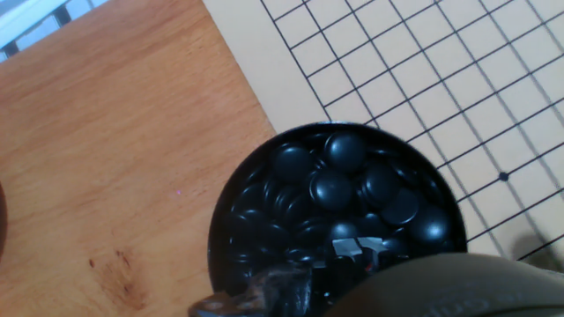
<question>Is the spot at <295, 182> less than 10 inches from the camera? (yes/no)</question>
<answer>Yes.</answer>
<question>Is the spot at <38, 114> less than 30 inches from the camera? (yes/no)</question>
<answer>Yes.</answer>
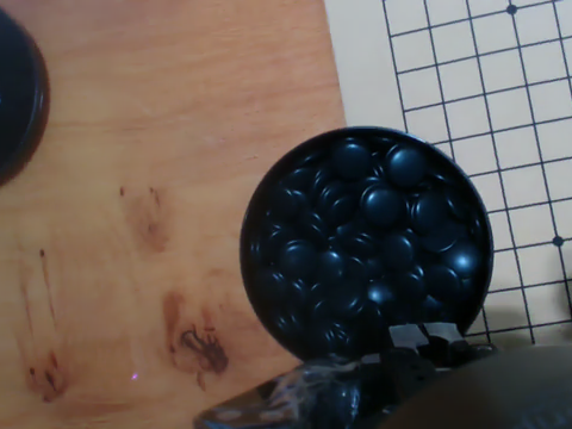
<question>Is the round black bowl @ <267, 204> less than 6 inches from the camera? (yes/no)</question>
<answer>No.</answer>
<question>Is the spot at <0, 288> less than 30 inches from the camera? (yes/no)</question>
<answer>Yes.</answer>
